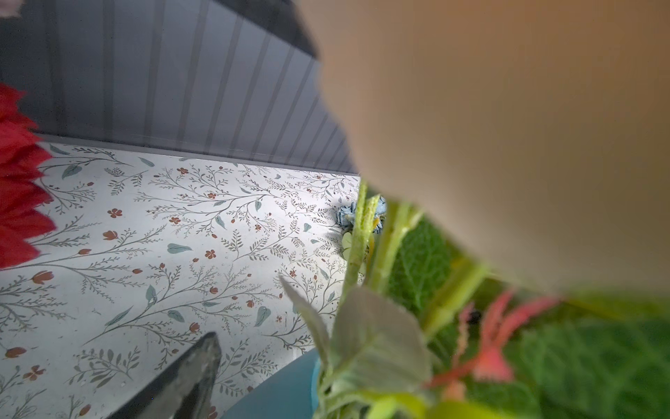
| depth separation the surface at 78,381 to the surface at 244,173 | 33.9 centimeters. |
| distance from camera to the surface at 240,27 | 43.2 centimeters. |
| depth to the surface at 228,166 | 55.2 centimeters. |
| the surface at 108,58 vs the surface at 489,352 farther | The surface at 108,58. |
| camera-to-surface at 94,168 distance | 37.7 centimeters. |
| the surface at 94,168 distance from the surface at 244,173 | 25.2 centimeters. |
